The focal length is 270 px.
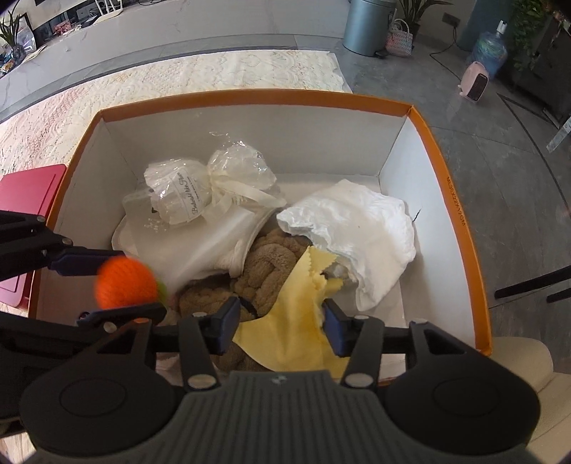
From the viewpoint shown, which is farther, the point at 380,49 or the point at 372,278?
the point at 380,49

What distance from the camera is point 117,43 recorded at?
3.499 ft

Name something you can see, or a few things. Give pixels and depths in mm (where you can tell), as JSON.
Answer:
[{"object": "cream lace tablecloth", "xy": [179, 76]}, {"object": "orange-rimmed cardboard box", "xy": [250, 95], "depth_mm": 192}]

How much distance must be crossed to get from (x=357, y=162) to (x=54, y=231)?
284mm

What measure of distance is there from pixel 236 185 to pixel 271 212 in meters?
0.036

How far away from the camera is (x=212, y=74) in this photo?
38.0cm

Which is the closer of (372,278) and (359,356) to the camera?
(359,356)

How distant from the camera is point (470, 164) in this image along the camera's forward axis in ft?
2.952

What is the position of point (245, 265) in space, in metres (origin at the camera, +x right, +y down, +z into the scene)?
(-0.027, 0.017, 0.195)

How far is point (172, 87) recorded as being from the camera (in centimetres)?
36.5

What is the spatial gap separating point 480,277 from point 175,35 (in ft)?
5.818

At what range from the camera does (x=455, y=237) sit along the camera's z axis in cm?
16.1

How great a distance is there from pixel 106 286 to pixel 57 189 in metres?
0.096

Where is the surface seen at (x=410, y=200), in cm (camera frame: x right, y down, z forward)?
(11.6, -3.8, 22.1)

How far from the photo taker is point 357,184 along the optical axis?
262 millimetres

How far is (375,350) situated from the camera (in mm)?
70

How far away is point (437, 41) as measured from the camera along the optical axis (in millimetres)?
1356

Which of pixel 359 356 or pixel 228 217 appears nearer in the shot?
pixel 359 356
